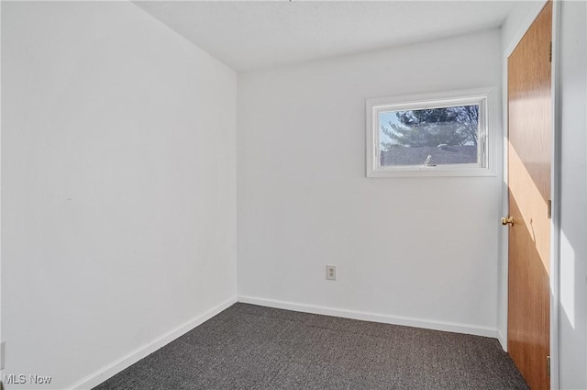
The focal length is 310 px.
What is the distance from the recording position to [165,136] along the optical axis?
2.29 meters

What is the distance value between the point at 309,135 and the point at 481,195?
4.82 feet

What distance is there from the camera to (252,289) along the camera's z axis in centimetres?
310

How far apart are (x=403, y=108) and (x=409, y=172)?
0.55 metres

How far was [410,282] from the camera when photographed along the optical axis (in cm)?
257

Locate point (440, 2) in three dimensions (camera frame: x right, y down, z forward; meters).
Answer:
(0.92, -1.21, 1.97)

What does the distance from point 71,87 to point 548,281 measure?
2587mm

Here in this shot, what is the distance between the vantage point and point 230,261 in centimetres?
305

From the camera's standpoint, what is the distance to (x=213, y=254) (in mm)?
2809

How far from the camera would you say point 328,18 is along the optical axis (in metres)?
2.16

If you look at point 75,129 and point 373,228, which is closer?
point 75,129

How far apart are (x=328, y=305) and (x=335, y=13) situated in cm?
232

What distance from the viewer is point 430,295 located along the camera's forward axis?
251cm

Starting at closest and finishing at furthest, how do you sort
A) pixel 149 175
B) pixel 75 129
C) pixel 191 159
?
1. pixel 75 129
2. pixel 149 175
3. pixel 191 159

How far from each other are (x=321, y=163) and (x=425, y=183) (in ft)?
2.89

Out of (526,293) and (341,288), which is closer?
(526,293)

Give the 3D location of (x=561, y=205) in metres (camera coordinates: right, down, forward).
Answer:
(1.16, 0.04, 1.36)

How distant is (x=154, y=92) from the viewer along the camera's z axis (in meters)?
2.20

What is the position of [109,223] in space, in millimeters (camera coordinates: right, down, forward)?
(-1105, 171, 1887)

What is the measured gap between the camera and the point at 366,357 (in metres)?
2.08

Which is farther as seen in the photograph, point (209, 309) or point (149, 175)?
point (209, 309)

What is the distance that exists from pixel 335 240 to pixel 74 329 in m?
1.93

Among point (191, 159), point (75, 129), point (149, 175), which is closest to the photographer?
point (75, 129)
